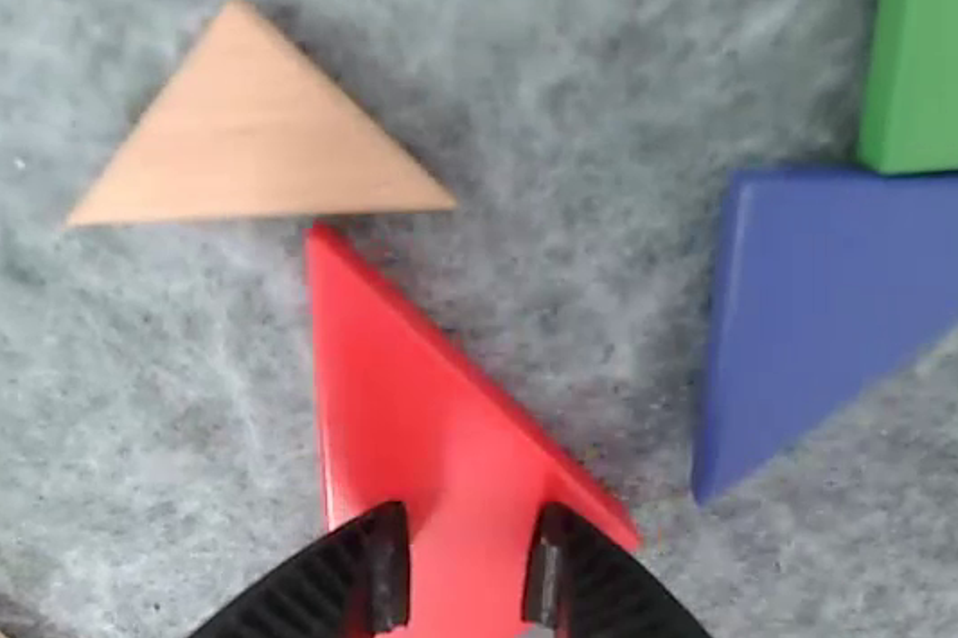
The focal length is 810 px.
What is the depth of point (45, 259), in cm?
11.4
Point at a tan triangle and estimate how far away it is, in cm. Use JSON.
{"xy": [250, 132], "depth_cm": 9.8}
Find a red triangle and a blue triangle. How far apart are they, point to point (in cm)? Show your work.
Red triangle: pixel (417, 428), depth ≈ 11.8 cm
Blue triangle: pixel (845, 266), depth ≈ 10.3 cm
Offset in the image plane ≈ 5.9 cm
Depth offset = 11.8 - 10.3 = 1.5 cm
Distance = √(offset in the image plane² + depth offset²) = √(5.9² + 1.5²) = 6.1 cm
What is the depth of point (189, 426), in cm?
12.6
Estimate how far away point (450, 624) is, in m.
0.133
